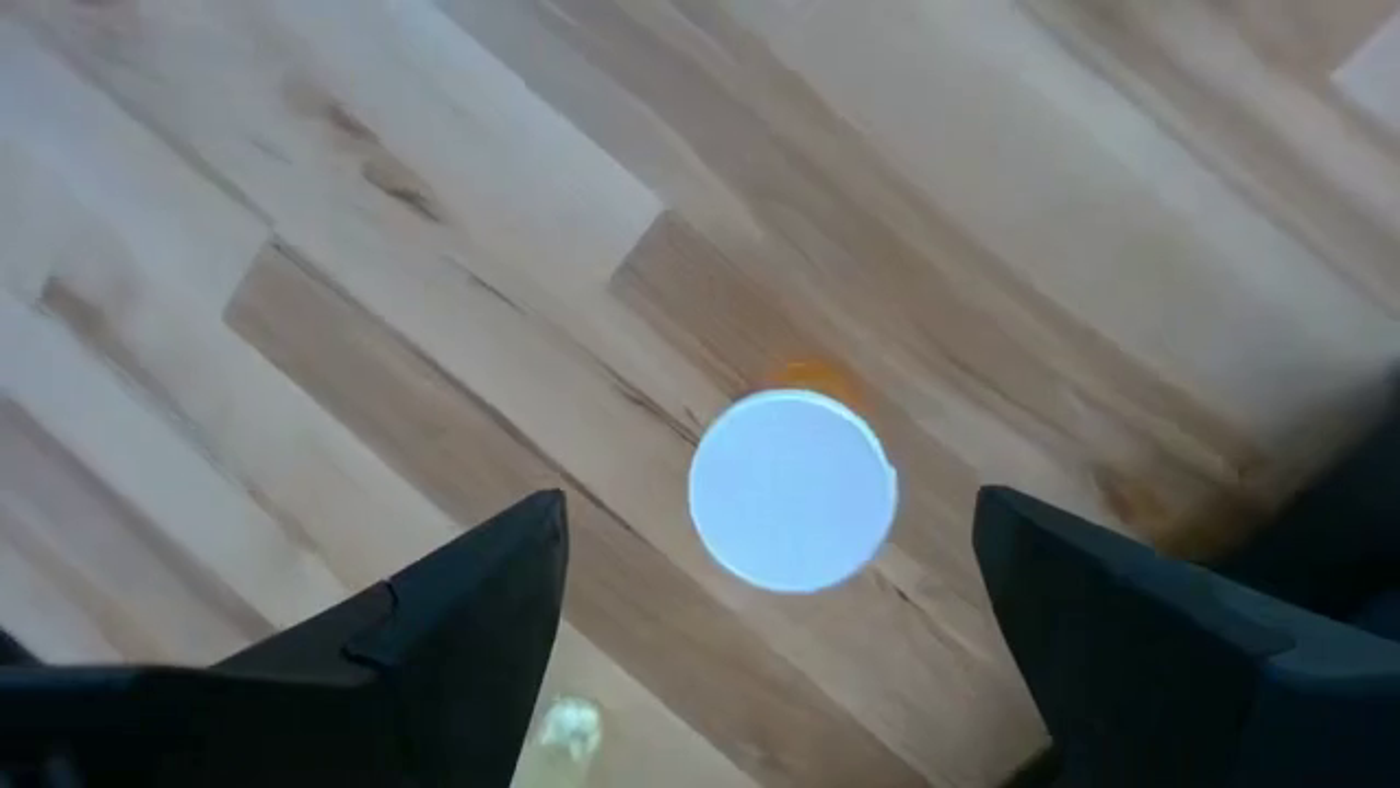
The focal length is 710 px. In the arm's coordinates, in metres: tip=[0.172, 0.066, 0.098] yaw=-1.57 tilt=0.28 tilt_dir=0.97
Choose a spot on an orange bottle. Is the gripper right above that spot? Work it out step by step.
Orange bottle: at (792, 487)
Spot straight below the gripper: (812, 441)
Offset right in the image ~ -0.004 m
Offset up in the image ~ -0.010 m
Image right, in the arm's axes = (cos(yaw), sin(yaw)) = (cos(-1.57), sin(-1.57)) = (0.001, -1.000)
Image up, in the arm's axes = (-sin(yaw), cos(yaw)) = (1.000, 0.001)
Move = offset right * image right + offset up * image up = -0.004 * (0.001, -1.000) + (-0.010) * (1.000, 0.001) = (-0.010, 0.004) m
Target = tip + move = (0.172, 0.066) + (-0.010, 0.004) = (0.162, 0.070) m
Length of the move = sqrt((-0.010)**2 + 0.004**2) = 0.011 m
Lined up (within 0.02 m)? 0.011 < 0.02, so yes
